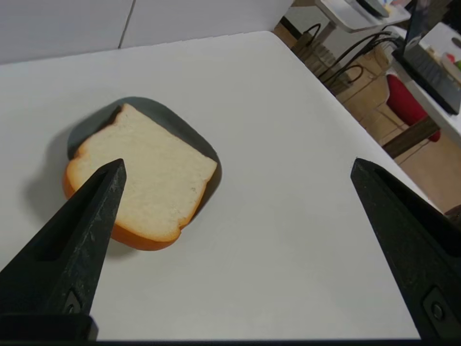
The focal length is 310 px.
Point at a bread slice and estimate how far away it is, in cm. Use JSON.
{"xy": [168, 169], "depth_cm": 27.4}
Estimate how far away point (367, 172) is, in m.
0.113
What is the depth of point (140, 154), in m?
0.267
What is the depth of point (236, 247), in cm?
31.4
